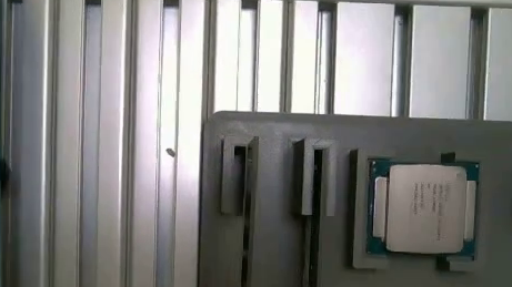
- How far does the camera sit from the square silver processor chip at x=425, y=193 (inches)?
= 8.1
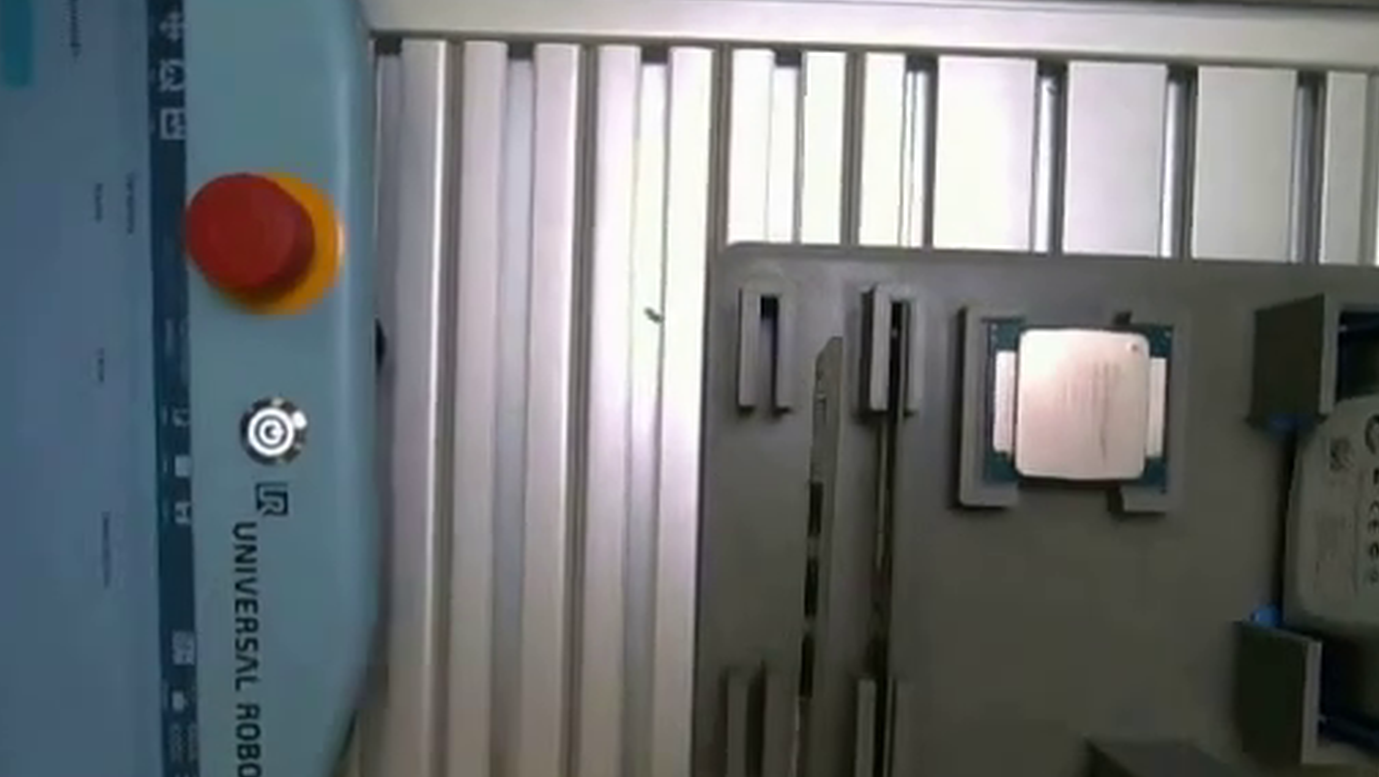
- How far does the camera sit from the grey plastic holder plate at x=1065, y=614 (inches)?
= 12.6
